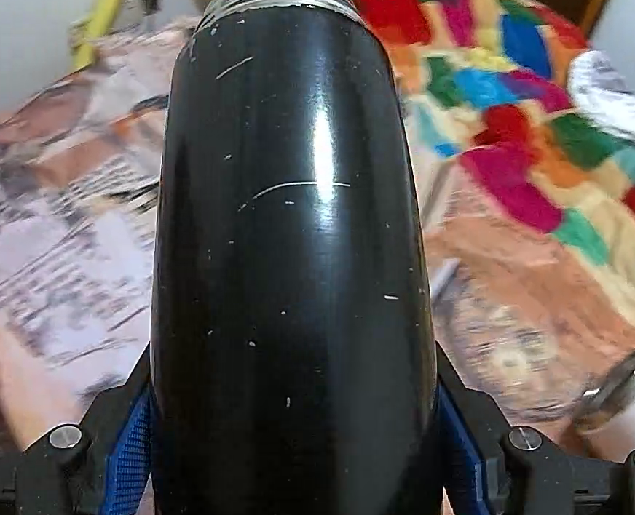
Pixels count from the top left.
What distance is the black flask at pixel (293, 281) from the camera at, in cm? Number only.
7.4

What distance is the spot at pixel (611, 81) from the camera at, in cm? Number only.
77.7

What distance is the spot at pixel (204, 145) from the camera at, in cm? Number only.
8.4

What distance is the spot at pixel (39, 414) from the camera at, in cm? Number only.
24.7

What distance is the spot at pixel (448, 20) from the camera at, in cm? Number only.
71.0

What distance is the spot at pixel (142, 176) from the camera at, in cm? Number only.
51.7

